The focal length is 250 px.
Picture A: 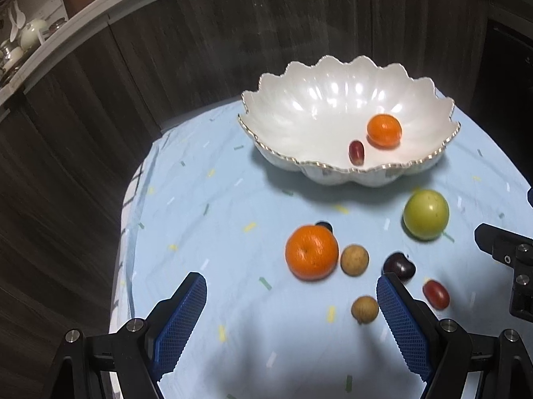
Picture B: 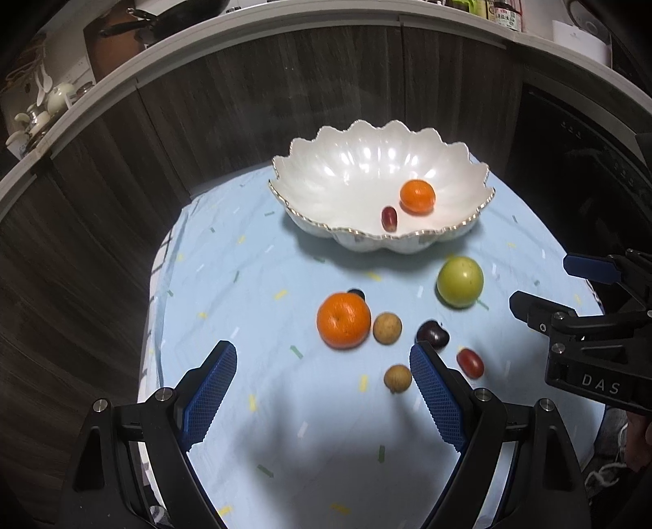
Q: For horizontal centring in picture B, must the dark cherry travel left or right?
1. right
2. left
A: 2. left
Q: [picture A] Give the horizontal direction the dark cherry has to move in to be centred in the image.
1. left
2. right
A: 1. left
